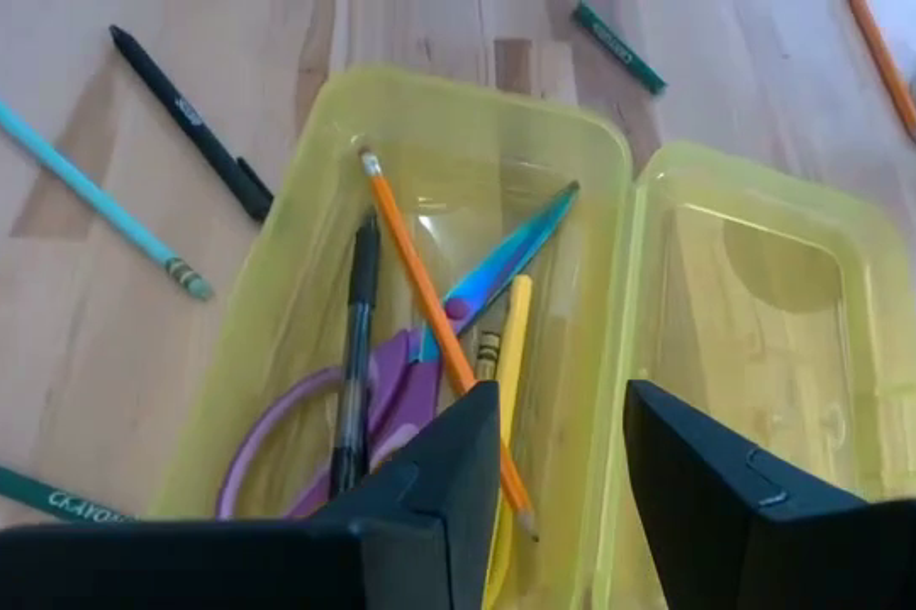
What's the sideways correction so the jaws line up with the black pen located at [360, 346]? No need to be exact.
left by 3 in

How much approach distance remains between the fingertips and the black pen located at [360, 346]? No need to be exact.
4 in

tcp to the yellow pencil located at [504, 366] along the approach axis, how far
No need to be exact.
4 in

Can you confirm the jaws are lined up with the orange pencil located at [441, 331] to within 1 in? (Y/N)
N

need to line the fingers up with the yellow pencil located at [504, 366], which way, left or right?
left

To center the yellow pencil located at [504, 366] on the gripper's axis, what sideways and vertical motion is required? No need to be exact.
left by 1 in, down by 2 in

